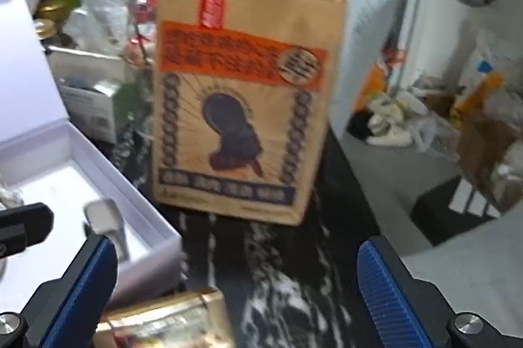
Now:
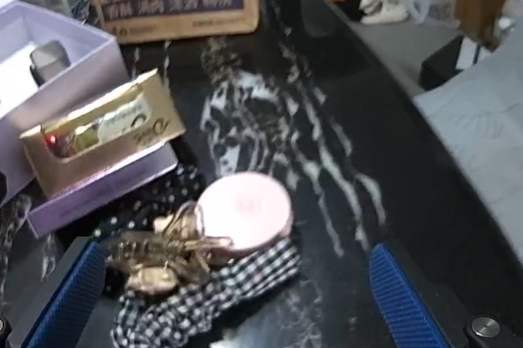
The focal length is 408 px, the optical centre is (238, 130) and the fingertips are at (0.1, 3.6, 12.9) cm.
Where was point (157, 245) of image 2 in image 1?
out of view
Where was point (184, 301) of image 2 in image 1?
out of view
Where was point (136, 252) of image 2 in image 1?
out of view
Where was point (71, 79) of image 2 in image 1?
[136, 269]
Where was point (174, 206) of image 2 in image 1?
out of view
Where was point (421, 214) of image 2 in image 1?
out of view
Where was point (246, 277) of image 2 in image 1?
out of view
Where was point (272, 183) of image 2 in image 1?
out of view
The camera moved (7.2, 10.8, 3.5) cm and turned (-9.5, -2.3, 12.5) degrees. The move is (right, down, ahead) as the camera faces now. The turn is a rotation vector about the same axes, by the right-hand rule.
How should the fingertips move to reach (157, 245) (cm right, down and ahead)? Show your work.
In image 1: out of view, so can't triangulate
Depth ≈ 18.4 cm
Right of the camera ≈ -3.8 cm
Down from the camera ≈ 5.4 cm
Offset = (right, down, depth) − fingertips = (-3.8, 5.4, 18.4) − (0.1, 3.6, 12.9) = (-3.9, 1.8, 5.5) cm
Is that point where the fingertips would close? no
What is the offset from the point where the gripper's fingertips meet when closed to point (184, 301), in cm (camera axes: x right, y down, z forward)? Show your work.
In image 1: out of view, so can't triangulate
Depth ≈ 17.0 cm
Right of the camera ≈ -2.4 cm
Down from the camera ≈ 7.6 cm
Offset = (right, down, depth) − fingertips = (-2.4, 7.6, 17.0) − (0.1, 3.6, 12.9) = (-2.5, 4.0, 4.1) cm
Is that point where the fingertips would close? no
